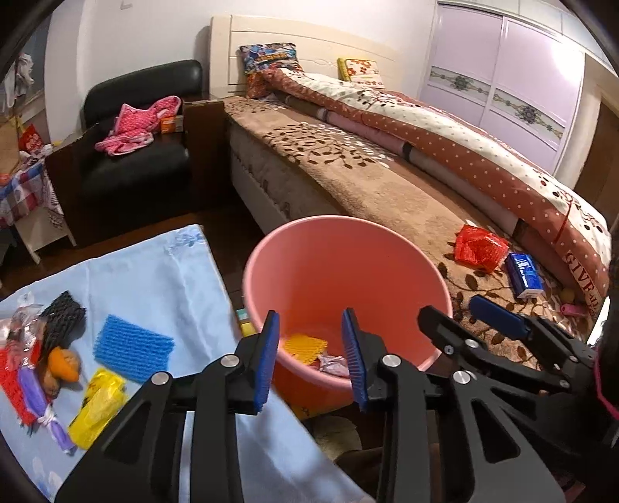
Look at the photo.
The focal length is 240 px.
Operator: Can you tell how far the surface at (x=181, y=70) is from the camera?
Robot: 955 millimeters from the camera.
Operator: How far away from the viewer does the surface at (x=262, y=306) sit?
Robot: Roughly 238 millimeters.
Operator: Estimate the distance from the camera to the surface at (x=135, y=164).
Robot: Maybe 777 millimeters.
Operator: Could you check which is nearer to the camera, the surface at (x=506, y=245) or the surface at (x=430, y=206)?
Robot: That's the surface at (x=506, y=245).
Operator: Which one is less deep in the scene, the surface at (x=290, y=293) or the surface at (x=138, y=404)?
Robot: The surface at (x=138, y=404) is closer to the camera.
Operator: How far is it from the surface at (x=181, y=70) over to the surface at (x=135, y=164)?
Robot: About 751 millimeters apart.
